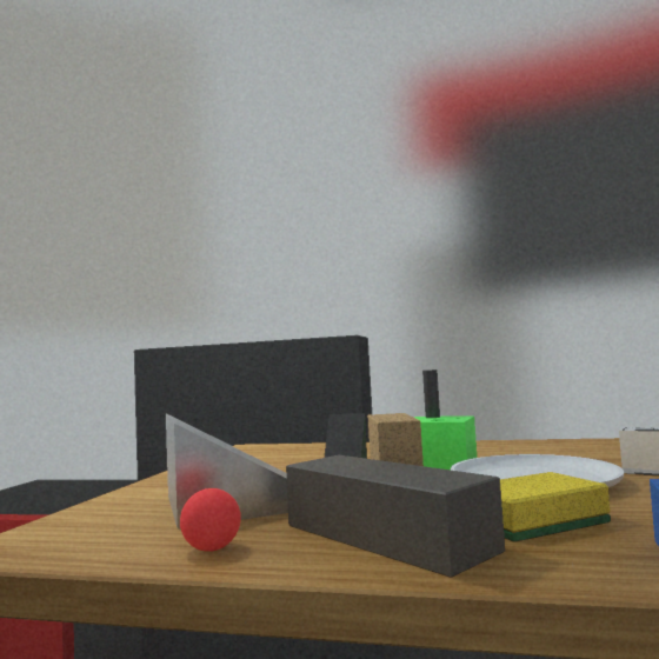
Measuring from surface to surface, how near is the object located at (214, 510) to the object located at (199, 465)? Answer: About 4.5 cm
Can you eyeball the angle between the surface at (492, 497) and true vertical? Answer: About 0°
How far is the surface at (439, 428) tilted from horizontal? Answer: About 89°
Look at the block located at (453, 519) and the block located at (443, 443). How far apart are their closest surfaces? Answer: About 19.2 cm
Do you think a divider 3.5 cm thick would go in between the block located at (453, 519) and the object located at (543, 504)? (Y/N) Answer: N
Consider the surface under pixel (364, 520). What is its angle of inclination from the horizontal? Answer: About 90°
